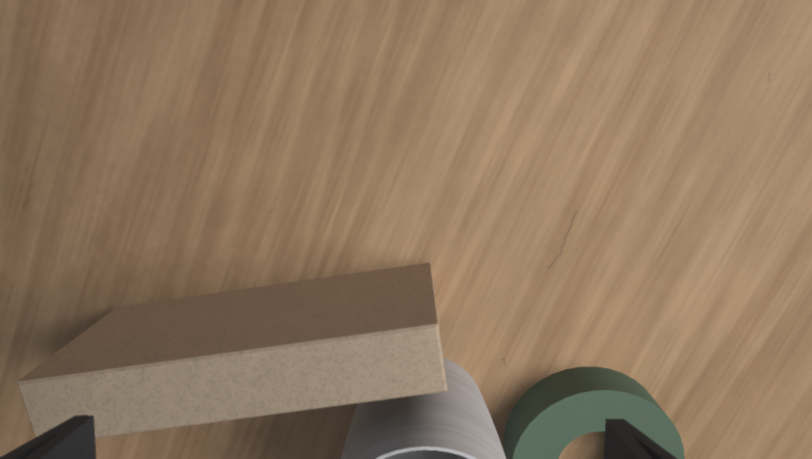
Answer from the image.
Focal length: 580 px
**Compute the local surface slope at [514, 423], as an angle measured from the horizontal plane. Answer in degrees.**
approximately 90°

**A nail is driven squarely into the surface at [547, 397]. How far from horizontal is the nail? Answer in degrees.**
approximately 0°

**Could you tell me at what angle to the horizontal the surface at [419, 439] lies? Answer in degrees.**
approximately 90°

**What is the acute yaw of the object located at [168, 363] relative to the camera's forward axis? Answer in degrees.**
approximately 81°

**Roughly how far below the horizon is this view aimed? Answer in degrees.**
approximately 76°

